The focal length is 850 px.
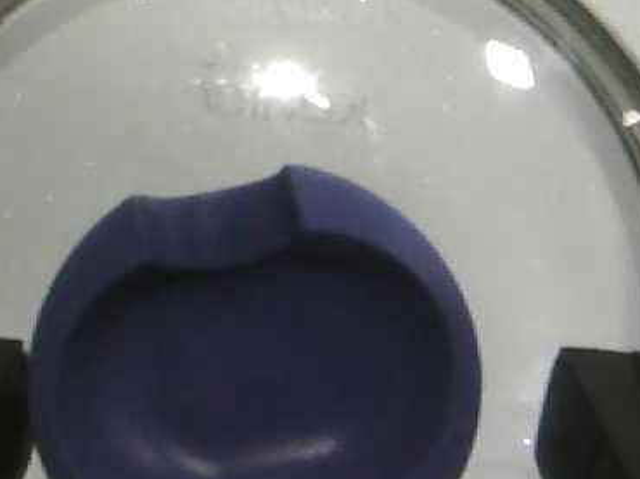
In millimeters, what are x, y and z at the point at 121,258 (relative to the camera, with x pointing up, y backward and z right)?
(-3, -111, -26)

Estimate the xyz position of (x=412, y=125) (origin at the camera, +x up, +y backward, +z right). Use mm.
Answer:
(23, -171, 19)

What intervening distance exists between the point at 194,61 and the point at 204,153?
1.9 cm

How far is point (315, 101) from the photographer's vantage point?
0.558 ft

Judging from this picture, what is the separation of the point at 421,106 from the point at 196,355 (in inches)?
3.04

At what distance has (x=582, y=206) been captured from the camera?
0.567ft

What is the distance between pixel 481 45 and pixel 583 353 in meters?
0.086

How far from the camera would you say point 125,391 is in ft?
0.387

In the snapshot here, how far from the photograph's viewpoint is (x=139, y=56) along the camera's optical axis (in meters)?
0.169

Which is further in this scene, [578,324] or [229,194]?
[578,324]

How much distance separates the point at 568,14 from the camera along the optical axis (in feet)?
0.554

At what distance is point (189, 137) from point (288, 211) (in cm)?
6.1

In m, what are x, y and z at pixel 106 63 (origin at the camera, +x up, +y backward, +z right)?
(0.036, -0.168, -0.043)

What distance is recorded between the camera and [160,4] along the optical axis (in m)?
0.168

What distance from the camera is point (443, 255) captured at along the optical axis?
173mm

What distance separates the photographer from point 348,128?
0.560ft

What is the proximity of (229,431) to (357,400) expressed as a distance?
19 millimetres

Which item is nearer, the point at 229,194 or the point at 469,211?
the point at 229,194

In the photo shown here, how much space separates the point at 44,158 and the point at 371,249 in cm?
8.5

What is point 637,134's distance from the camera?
171mm
